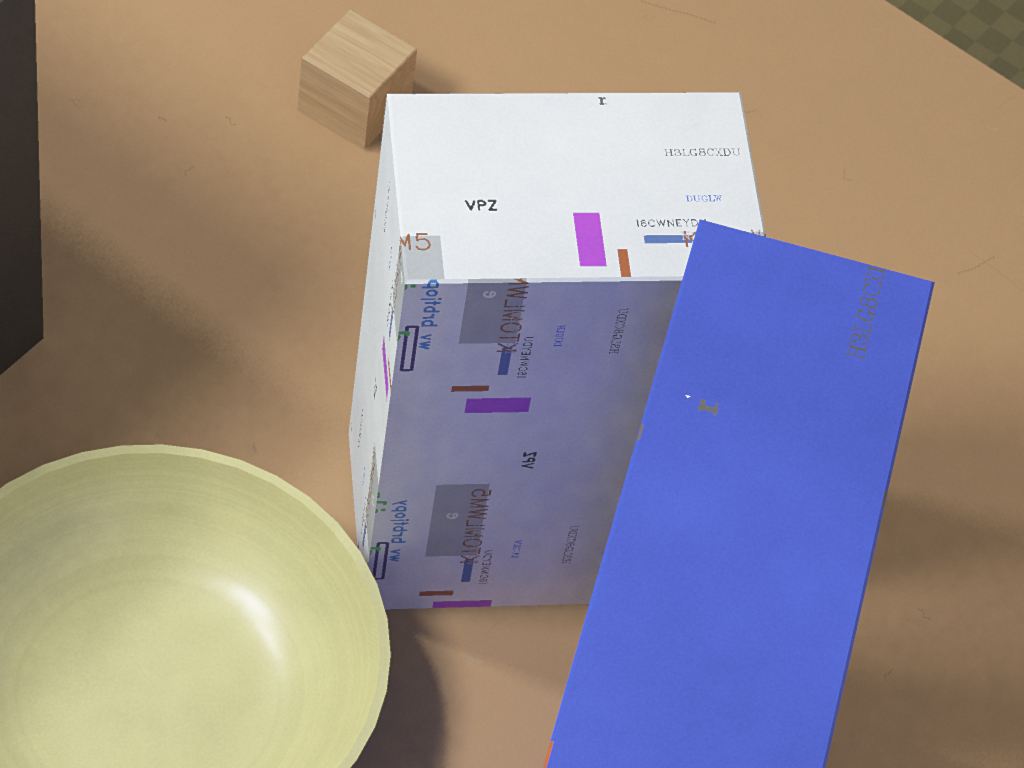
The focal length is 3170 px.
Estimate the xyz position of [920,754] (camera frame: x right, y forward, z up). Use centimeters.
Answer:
(12.3, 95.4, -11.2)

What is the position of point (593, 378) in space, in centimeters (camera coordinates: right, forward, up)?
(2.2, 87.1, 0.2)

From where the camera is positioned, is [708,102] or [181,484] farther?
[181,484]

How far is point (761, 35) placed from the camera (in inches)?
43.85

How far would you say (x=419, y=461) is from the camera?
89.7cm

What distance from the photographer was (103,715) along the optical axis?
92.8cm

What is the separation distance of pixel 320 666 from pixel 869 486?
24.2 centimetres

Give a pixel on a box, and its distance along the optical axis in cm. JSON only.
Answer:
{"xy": [523, 327], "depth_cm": 84.8}

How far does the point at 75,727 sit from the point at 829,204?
321 mm

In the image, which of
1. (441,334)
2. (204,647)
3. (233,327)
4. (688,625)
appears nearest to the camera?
(688,625)

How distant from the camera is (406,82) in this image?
3.497 feet

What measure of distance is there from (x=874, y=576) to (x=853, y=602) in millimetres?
261

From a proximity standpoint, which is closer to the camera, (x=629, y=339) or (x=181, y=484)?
(x=629, y=339)

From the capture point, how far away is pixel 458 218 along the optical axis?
0.84 m

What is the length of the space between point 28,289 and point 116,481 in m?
0.07

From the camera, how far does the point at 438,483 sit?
0.91 meters

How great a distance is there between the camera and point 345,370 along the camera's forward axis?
1.01m

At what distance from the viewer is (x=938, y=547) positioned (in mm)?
998
